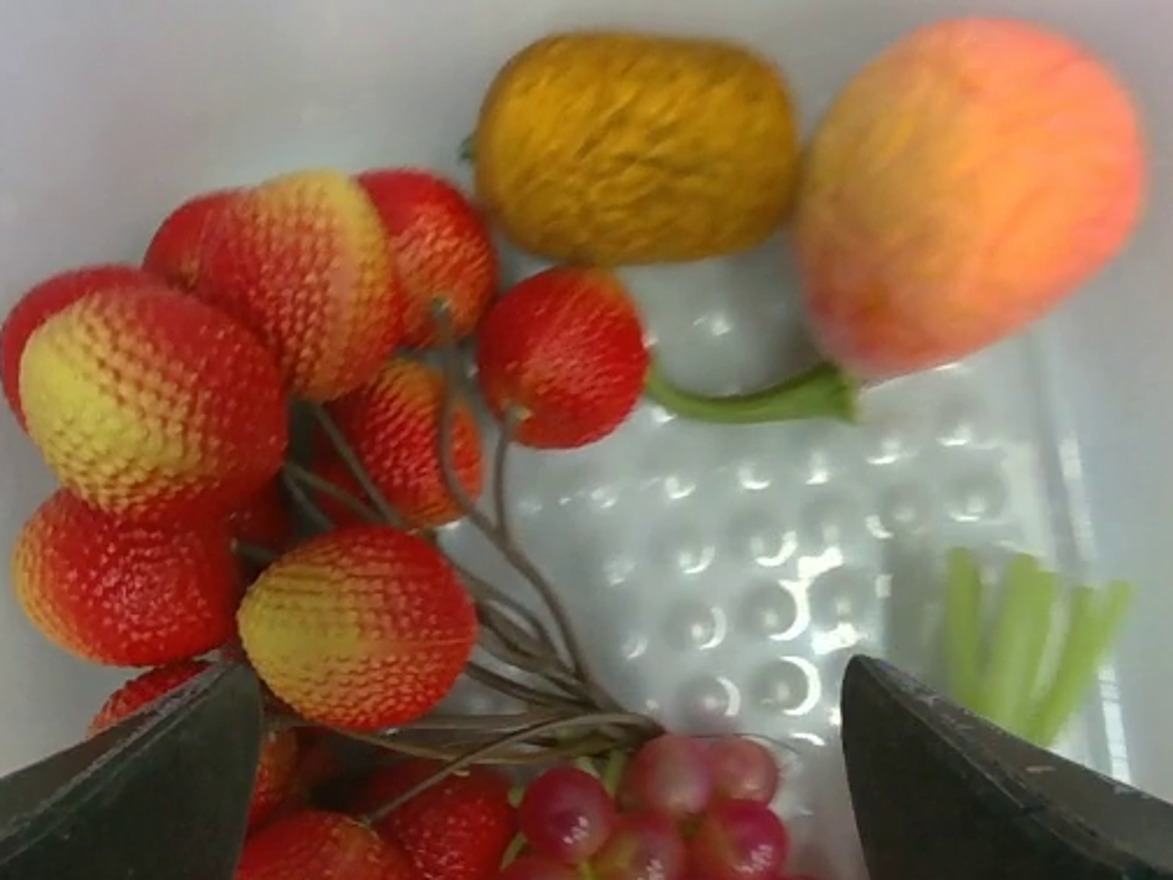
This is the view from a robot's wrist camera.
Any idea how wide the food at <562, 348> is?
(a) 55 mm (b) 35 mm (c) 15 mm (d) 23 mm
b

What distance is the food at <562, 348> from the camera at?
(a) 1145 mm (b) 355 mm (c) 637 mm (d) 197 mm
d

